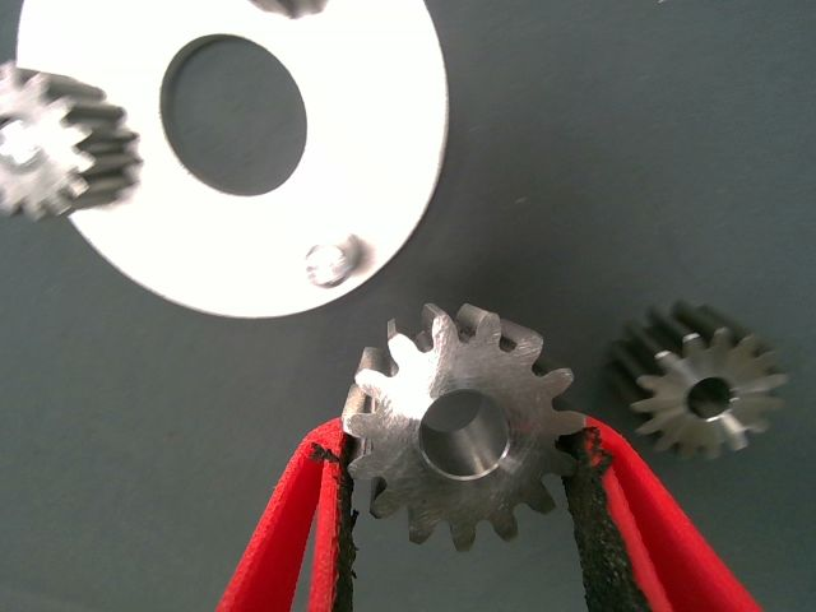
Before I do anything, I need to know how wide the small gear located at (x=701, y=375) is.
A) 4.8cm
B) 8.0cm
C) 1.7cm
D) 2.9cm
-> A
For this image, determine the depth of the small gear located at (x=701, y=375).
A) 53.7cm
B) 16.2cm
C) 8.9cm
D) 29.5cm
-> B
